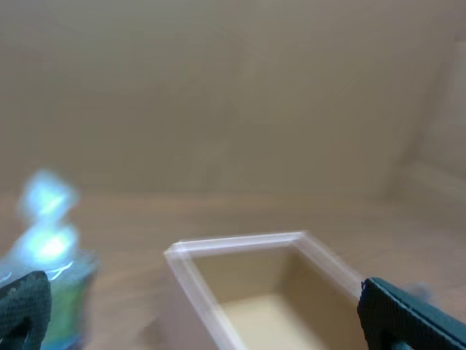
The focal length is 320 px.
Input: Distance the end effector must still advance to draw even with the container at x=234, y=247?
Output: 22.2 centimetres
Input: What side-to-side motion aligns the claw with the container at x=234, y=247?
Output: Right by 3.2 centimetres
Input: Fingertips to the bottle at x=41, y=242: how far?
Output: 19.4 centimetres
